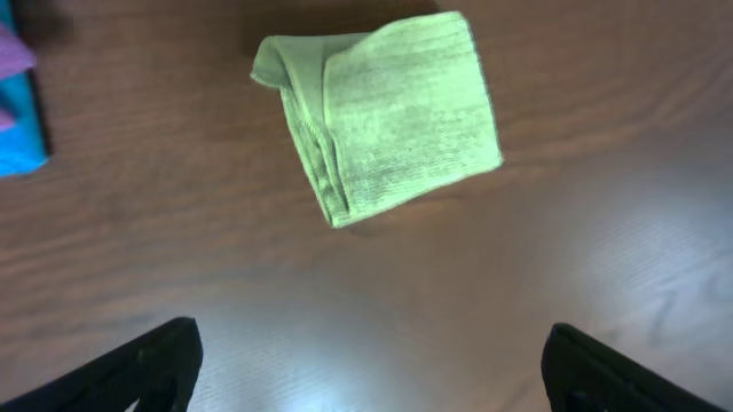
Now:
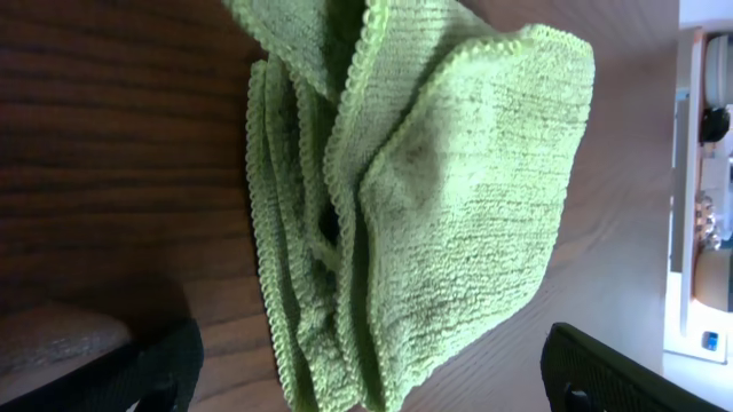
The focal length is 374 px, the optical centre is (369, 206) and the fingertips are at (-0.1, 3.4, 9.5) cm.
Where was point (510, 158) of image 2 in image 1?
[420, 88]
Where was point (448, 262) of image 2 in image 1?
[391, 152]
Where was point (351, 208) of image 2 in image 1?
[320, 136]
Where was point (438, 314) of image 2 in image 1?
[384, 177]
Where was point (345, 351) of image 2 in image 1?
[336, 194]
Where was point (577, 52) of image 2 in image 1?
[429, 23]
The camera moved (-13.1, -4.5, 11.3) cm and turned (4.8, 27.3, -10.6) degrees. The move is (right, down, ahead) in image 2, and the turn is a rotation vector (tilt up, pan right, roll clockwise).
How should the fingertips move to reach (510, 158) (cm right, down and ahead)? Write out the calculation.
In image 1: (420, 88)
Lens distortion: small
With the camera's turn undone = (420, 88) rotated by (-4.8, -27.3, 10.6) degrees = (257, 113)
Disparity in x = 257 - 510 = -253 px
Pixels from centre = 257 - 369 = -112 px
Depth = (focal length * move right - pixels from centre * move ahead) / disparity = (374 * (-13.1) - (-112) * 11.3) / (-253) = (-4899.4 - (-1265.6)) / (-253) = -3633.8 / (-253) = 14.4 cm
Right of the camera = (x - centre x) * depth / focal length = (510 - 369) * 14.4 / 374 = 5.4 cm
Down from the camera = (y - centre y) * depth / focal length = (158 - 206) * 14.4 / 374 = -1.8 cm
From the fingertips = (right, down, depth) - fingertips = (5.4, -1.8, 14.4) - (-0.1, 3.4, 9.5) = (5.5, -5.2, 4.9) cm
If I closed now, would that point be between the fingertips? no
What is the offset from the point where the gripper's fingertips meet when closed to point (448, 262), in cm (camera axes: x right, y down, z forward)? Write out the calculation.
In image 1: (391, 152)
Lens distortion: small
With the camera's turn undone = (391, 152) rotated by (-4.8, -27.3, 10.6) degrees = (213, 169)
Disparity in x = 213 - 448 = -235 px
Pixels from centre = 213 - 369 = -156 px
Depth = (focal length * move right - pixels from centre * move ahead) / disparity = (374 * (-13.1) - (-156) * 11.3) / (-235) = (-4899.4 - (-1762.8)) / (-235) = -3136.6 / (-235) = 13.3 cm
Right of the camera = (x - centre x) * depth / focal length = (448 - 369) * 13.3 / 374 = 2.8 cm
Down from the camera = (y - centre y) * depth / focal length = (262 - 206) * 13.3 / 374 = 2.0 cm
From the fingertips = (right, down, depth) - fingertips = (2.8, 2.0, 13.3) - (-0.1, 3.4, 9.5) = (2.9, -1.4, 3.8) cm
If I closed now, would that point be between the fingertips? no
